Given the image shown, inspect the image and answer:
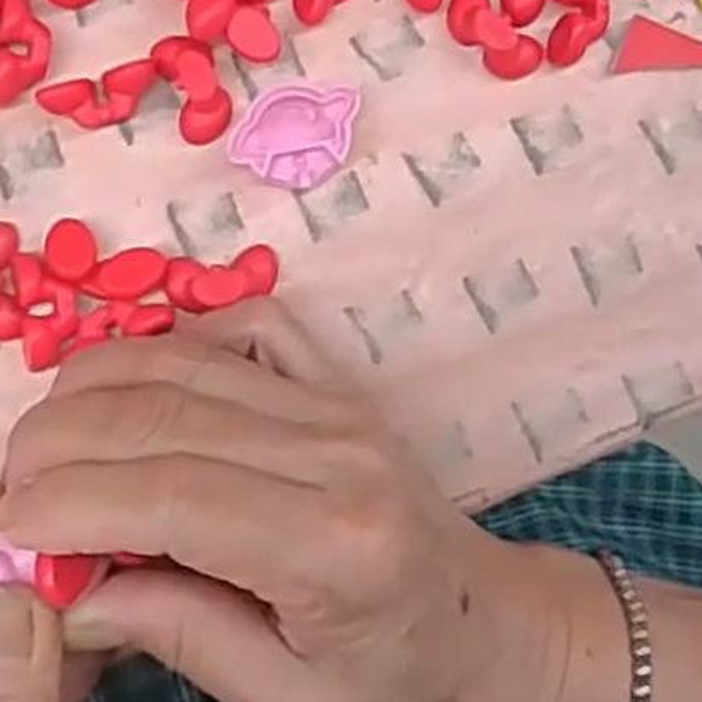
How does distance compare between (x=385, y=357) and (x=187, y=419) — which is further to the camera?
(x=385, y=357)

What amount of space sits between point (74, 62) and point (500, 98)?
0.122 metres

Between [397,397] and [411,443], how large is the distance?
14 millimetres

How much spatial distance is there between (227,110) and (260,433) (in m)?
0.101

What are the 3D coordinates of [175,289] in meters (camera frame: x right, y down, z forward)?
(-0.047, -0.017, 0.312)

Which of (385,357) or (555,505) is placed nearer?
(385,357)

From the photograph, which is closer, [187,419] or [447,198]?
[187,419]

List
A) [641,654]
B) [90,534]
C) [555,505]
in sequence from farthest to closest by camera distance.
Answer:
[555,505] → [641,654] → [90,534]

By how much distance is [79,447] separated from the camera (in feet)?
0.856

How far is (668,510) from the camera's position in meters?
0.473

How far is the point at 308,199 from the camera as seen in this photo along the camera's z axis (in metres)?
0.320

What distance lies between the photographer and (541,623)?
0.974 feet

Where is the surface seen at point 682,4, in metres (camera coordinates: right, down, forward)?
(0.101, -0.105, 0.328)

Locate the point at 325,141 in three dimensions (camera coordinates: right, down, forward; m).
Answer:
(-0.007, -0.058, 0.307)

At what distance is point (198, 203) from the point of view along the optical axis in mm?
320

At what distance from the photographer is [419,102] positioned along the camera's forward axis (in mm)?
322

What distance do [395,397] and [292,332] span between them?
4.1 cm

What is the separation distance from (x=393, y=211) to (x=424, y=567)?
106mm

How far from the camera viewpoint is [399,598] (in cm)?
25.6

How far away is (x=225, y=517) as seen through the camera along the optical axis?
24.4 cm

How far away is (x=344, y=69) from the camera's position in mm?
320

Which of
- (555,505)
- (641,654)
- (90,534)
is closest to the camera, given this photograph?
(90,534)

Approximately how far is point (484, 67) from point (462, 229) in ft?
0.159
